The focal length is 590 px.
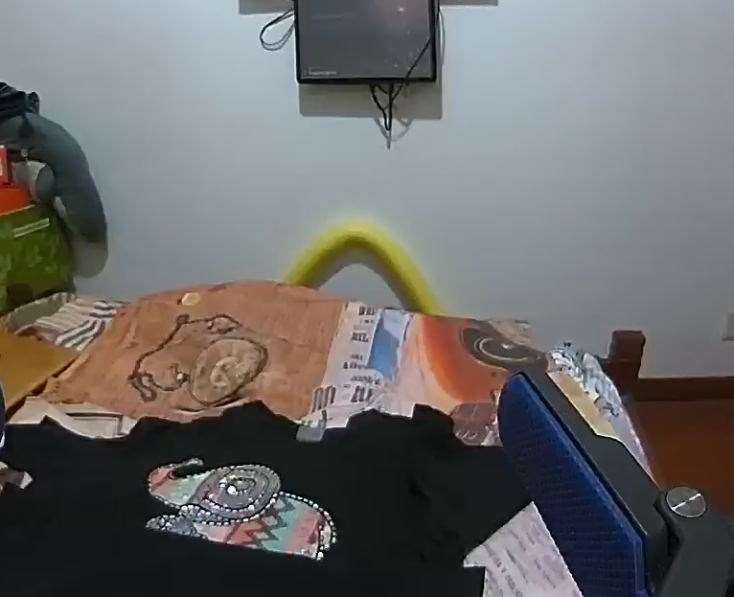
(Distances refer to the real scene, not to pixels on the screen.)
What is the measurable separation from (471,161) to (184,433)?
1.21 meters

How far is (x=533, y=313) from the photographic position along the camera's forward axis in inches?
68.81

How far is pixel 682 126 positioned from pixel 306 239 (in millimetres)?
1190

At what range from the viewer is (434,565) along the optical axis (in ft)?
1.46

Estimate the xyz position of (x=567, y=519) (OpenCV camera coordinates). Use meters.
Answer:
(0.039, 0.042, 0.101)

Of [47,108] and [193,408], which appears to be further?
[47,108]

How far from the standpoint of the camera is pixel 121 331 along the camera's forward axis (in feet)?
3.19

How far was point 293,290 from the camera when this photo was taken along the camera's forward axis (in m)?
1.11

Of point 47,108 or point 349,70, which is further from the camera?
point 47,108

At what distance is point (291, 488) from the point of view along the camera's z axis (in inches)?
21.53

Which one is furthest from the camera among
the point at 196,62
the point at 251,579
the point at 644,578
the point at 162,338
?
the point at 196,62

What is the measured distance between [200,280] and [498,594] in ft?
5.28

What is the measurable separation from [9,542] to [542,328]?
62.62 inches

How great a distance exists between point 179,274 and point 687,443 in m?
1.70

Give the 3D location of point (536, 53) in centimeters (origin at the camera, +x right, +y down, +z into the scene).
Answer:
(49.4, -65.2, 150.0)

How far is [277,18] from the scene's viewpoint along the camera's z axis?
5.121 feet

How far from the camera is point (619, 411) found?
832mm

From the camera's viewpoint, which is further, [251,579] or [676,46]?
[676,46]

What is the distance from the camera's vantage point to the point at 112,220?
1.84m

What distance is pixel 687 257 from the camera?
1625mm

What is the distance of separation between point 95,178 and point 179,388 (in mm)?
1246

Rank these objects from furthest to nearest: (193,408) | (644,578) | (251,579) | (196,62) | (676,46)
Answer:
(196,62)
(676,46)
(193,408)
(251,579)
(644,578)

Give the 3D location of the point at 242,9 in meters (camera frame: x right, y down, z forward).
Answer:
(-0.344, -0.847, 1.564)
